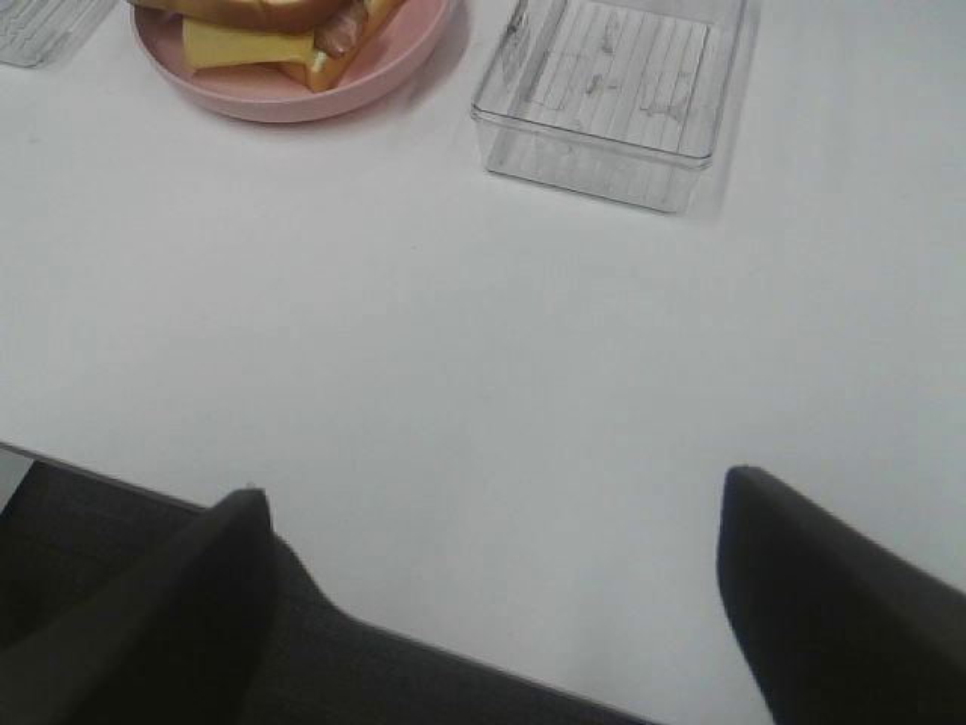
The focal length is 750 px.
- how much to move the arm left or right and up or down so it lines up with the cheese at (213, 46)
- 158 millimeters left; 71 millimeters up
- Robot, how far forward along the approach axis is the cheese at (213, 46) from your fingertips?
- 404 millimeters
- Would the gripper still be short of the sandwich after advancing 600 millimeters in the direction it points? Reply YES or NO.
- NO
